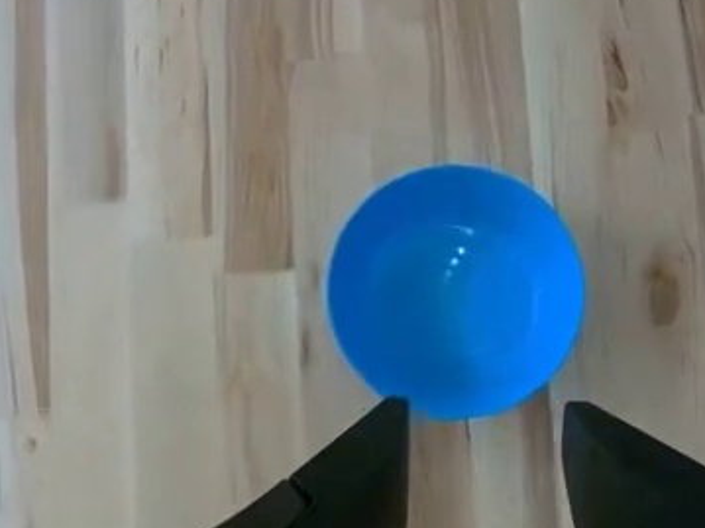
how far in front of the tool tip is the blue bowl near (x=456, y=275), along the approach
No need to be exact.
Approximately 23 centimetres.

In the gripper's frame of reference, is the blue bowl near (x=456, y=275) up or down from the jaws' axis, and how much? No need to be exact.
3 centimetres down.

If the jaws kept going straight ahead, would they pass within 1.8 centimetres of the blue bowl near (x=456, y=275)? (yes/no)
No.

